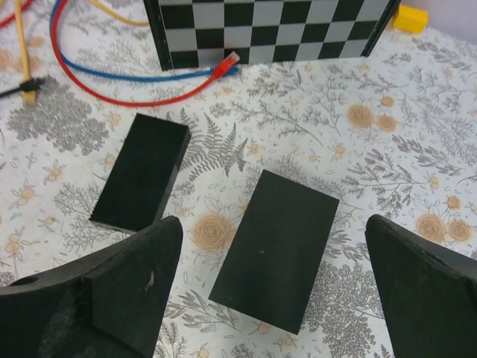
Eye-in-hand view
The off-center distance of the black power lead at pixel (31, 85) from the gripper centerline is 29.4 centimetres to the left.
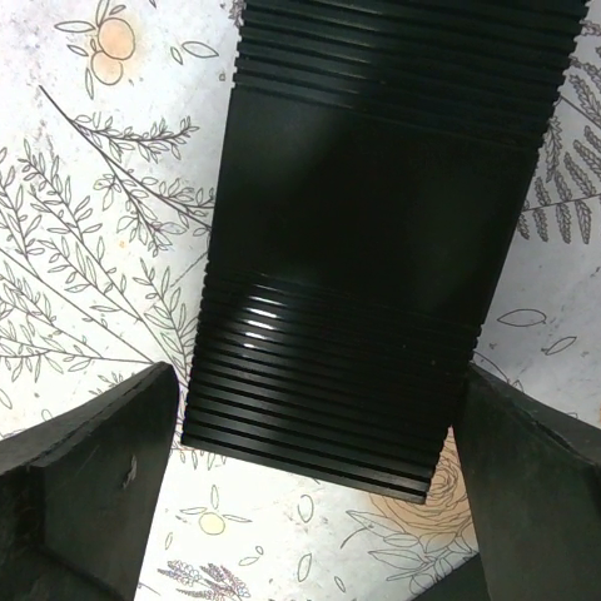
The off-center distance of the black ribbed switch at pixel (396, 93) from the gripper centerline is 1.7 centimetres to the right.
